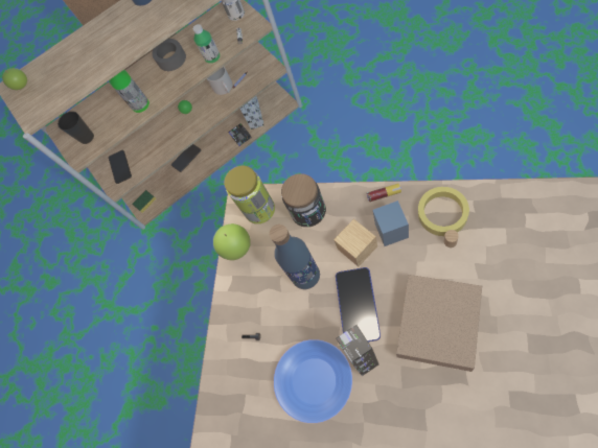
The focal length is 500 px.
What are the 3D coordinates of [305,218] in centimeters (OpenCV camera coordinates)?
(1.4, -1.0, 99.7)

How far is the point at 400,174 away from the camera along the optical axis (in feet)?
6.742

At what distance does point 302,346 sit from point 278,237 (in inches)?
9.96

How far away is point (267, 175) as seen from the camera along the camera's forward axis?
2.183m

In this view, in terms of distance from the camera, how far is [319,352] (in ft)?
3.046

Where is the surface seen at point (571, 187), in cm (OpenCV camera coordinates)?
(54.2, -7.2, 96.2)

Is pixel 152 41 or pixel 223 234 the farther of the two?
pixel 152 41

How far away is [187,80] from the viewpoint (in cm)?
183.0

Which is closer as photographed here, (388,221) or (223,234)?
(388,221)

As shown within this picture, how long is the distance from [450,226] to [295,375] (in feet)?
1.347

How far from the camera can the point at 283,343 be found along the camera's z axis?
3.147ft

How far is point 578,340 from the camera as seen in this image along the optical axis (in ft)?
2.798

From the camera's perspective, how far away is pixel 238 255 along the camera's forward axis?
3.300 ft

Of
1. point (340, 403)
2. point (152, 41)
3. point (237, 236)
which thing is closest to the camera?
point (340, 403)

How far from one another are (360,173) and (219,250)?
3.941 feet

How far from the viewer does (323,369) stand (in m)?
0.921

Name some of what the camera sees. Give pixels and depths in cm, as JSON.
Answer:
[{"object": "jar", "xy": [303, 199], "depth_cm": 95.0}, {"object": "block", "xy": [391, 224], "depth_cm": 93.2}, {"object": "box", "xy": [358, 350], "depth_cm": 74.1}, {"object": "phone", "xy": [358, 302], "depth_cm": 95.2}]

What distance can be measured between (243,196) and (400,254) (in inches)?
12.98
